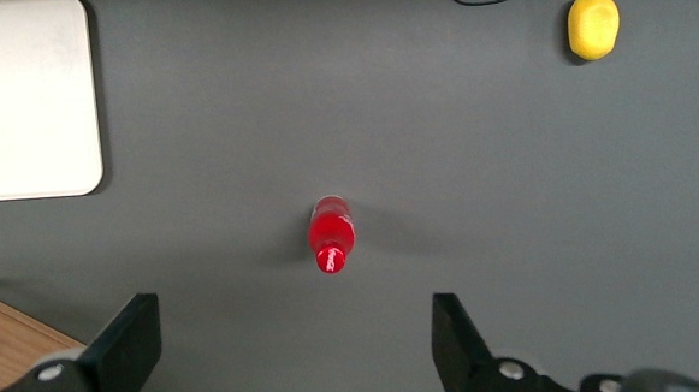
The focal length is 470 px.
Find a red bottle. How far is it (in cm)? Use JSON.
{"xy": [331, 236], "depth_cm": 46.4}
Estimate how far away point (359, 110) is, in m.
0.611
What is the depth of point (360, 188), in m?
0.619
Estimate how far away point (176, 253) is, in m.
0.631
